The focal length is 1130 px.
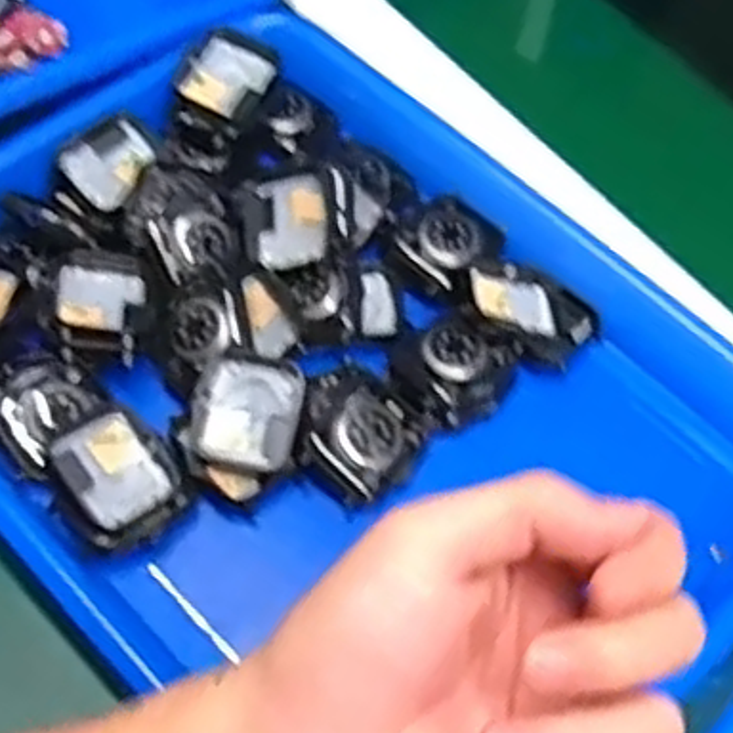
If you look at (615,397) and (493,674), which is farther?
(615,397)

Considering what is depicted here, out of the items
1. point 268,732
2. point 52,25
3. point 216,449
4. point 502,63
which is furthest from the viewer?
point 502,63

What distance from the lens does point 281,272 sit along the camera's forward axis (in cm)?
44.9

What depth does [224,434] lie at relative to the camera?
414 mm

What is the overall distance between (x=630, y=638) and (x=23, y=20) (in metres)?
0.400

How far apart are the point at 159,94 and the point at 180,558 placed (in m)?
0.210

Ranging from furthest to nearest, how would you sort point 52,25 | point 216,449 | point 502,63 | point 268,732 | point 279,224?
point 502,63
point 52,25
point 279,224
point 216,449
point 268,732

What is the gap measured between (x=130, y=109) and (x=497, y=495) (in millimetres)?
295

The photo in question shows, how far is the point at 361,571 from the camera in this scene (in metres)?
0.265

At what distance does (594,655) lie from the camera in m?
0.258

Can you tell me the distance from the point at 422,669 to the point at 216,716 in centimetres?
5.2

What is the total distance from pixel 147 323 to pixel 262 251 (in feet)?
0.189

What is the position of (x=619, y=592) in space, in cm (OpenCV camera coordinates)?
(5.8, 5.2, 25.9)

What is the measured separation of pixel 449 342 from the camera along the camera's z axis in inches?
16.95

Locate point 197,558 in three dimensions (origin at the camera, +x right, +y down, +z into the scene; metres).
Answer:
(-0.060, 0.068, 0.399)

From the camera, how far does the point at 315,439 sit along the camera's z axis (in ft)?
1.336

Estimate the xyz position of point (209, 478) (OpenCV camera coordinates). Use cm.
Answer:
(-5.7, 4.0, 40.5)

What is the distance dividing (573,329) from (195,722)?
239 mm

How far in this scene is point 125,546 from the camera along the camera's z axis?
38.7 cm

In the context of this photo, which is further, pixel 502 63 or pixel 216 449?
pixel 502 63

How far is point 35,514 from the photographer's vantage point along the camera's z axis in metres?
0.398

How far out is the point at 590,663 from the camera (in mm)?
258

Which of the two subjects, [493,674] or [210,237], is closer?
[493,674]
